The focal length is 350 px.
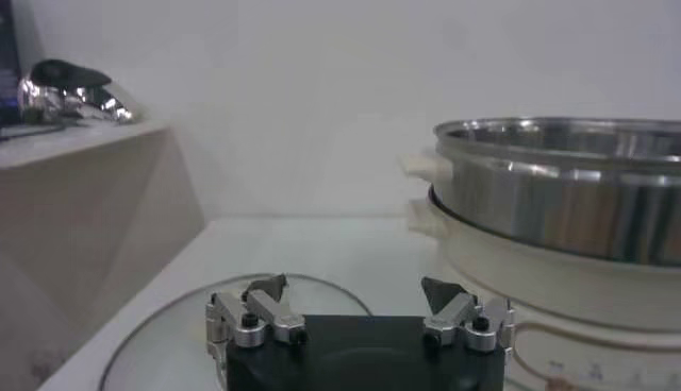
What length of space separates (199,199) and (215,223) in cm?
7.5

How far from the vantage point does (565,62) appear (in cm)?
60.5

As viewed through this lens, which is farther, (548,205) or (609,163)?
(548,205)

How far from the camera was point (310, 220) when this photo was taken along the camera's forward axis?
71.3 cm

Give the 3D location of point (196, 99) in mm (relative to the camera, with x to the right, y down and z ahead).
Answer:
(-282, -189, 675)

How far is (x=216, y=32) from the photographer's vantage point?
2.077 ft

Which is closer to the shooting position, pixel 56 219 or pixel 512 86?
pixel 512 86

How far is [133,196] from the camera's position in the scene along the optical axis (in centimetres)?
75.3

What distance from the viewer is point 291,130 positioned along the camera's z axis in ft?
2.236

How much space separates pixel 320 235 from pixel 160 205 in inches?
14.84

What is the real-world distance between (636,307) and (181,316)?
0.467 metres

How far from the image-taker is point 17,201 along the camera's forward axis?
30.33 inches

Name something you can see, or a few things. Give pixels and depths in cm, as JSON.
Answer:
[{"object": "steamer", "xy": [564, 202], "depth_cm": 25.0}]

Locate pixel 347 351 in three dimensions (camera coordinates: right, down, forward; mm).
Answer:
(2, 61, 139)

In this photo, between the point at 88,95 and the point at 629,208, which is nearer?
the point at 629,208

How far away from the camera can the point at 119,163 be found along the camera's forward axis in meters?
0.728

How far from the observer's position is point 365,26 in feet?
2.011

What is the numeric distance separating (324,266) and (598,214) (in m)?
0.381
